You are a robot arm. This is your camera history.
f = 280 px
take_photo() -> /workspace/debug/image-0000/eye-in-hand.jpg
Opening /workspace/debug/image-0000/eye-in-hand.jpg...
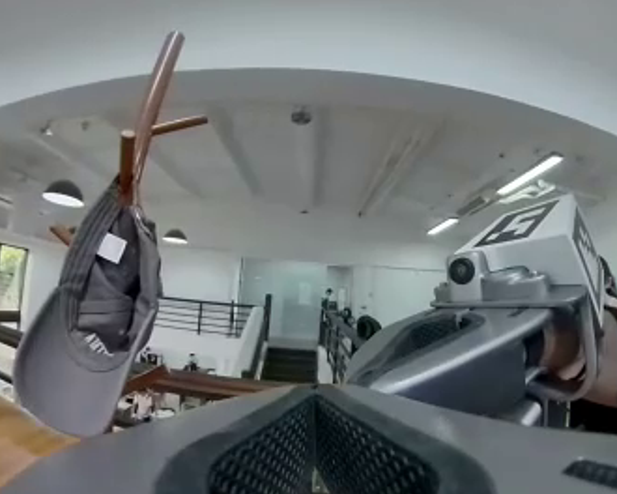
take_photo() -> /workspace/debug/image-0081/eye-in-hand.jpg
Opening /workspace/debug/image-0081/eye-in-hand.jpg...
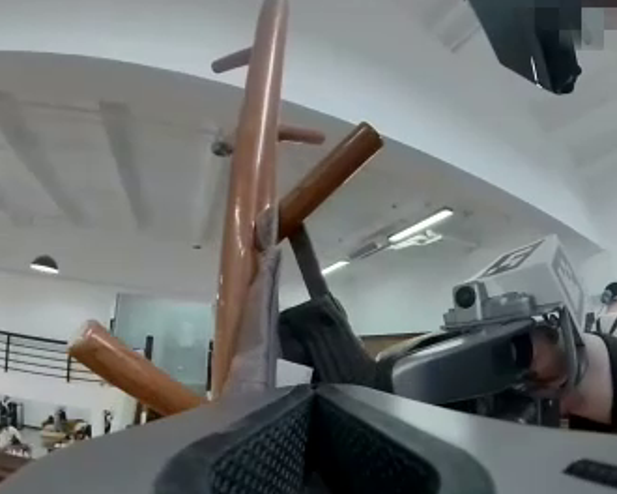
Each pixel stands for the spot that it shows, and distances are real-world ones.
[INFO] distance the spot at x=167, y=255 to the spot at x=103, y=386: 3.29 meters
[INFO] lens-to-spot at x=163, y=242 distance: 6.19 meters
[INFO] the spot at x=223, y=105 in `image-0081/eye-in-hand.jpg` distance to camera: 0.94 meters
